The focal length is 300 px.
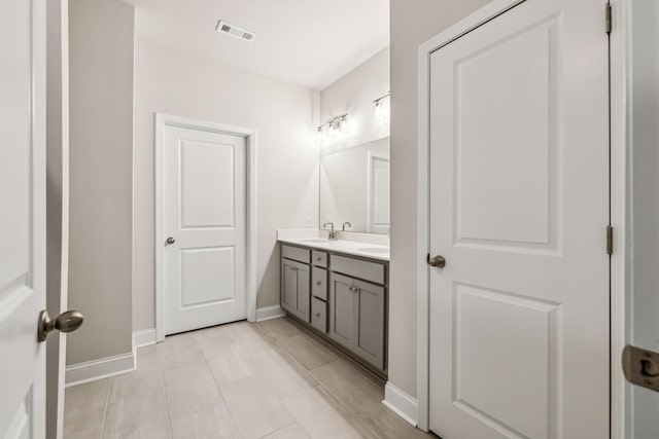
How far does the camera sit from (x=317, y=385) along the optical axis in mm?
2014

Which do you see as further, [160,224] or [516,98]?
[160,224]

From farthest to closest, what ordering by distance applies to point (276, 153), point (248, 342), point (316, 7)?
point (276, 153)
point (248, 342)
point (316, 7)

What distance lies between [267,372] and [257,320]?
1.10 m

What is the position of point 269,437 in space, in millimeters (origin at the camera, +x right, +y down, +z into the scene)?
(-309, 1120, 1534)

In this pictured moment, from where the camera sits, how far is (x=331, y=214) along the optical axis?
347 centimetres

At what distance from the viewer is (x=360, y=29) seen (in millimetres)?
2516

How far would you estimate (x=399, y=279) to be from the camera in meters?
1.75

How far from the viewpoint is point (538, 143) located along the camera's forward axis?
1.14m

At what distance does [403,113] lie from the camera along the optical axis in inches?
66.9

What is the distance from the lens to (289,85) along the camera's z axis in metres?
3.50

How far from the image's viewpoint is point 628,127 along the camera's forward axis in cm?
41

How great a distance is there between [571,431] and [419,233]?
3.08 feet

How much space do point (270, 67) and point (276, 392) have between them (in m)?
2.98

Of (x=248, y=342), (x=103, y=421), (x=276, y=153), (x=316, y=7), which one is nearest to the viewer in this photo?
(x=103, y=421)

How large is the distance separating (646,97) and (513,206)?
0.89 meters

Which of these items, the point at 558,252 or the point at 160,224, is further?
the point at 160,224

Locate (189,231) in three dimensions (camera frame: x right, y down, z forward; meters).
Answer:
(-1.37, 0.12, 2.94)

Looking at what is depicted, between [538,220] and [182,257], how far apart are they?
286 centimetres

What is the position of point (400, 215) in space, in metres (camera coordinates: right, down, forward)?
(0.41, -0.02, 1.74)

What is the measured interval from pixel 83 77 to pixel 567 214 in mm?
2890

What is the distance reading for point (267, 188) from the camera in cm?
332

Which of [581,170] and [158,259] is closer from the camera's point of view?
[581,170]
